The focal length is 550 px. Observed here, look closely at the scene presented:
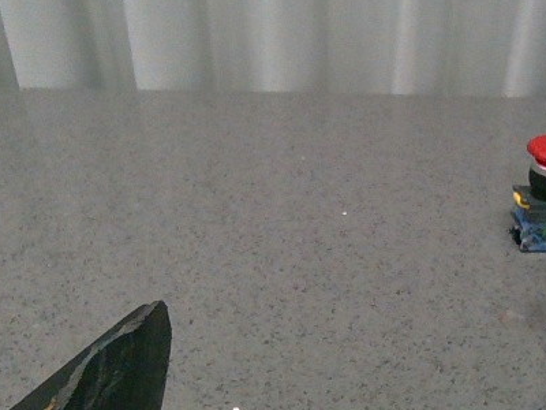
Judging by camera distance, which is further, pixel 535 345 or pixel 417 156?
pixel 417 156

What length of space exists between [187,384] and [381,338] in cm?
10.7

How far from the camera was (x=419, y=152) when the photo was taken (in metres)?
0.512

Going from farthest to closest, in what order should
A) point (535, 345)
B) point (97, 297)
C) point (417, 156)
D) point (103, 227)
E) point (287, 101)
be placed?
1. point (287, 101)
2. point (417, 156)
3. point (103, 227)
4. point (97, 297)
5. point (535, 345)

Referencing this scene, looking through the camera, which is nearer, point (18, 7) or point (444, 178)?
point (444, 178)

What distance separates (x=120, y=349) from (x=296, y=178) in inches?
15.66

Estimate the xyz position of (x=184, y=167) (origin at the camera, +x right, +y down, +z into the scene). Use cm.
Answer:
(-7.9, -3.4, 50.9)

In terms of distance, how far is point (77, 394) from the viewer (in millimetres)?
76

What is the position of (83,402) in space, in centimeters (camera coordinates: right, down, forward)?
(-2.5, 2.6, 7.5)

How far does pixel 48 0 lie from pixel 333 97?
1.204ft

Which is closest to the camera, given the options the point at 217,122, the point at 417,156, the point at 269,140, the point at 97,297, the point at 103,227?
the point at 97,297

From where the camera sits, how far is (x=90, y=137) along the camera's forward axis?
0.584 meters

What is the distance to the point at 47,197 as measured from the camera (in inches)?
18.63

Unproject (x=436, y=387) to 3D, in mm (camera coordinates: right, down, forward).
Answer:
(83, 92, 269)

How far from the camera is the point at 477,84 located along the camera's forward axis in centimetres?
66.1

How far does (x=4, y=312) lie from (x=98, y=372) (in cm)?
30.0

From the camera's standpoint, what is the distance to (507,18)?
2.026 feet

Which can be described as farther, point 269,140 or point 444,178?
point 269,140

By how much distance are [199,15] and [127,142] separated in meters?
0.215

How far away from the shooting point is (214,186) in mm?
474

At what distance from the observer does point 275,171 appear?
491 millimetres

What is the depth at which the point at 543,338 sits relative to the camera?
0.957ft

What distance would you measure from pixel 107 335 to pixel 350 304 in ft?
0.828
